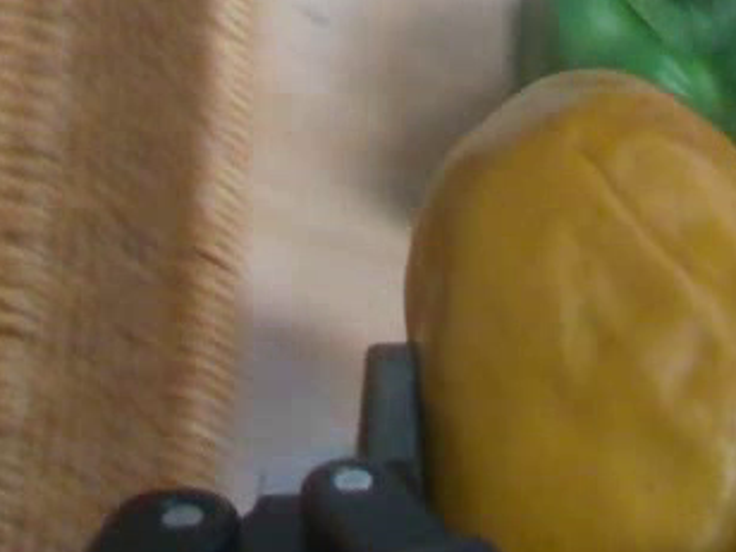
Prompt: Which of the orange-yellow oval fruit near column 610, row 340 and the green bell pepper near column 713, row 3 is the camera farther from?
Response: the green bell pepper

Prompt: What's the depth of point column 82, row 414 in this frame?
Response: 12.6 inches

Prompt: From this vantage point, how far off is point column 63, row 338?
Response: 12.8 inches

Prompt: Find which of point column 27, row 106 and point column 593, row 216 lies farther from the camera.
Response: point column 27, row 106

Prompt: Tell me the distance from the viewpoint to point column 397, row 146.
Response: 14.3 inches

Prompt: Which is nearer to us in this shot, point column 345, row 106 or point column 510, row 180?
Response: point column 510, row 180

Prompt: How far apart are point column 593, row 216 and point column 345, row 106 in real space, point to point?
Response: 8.1 inches

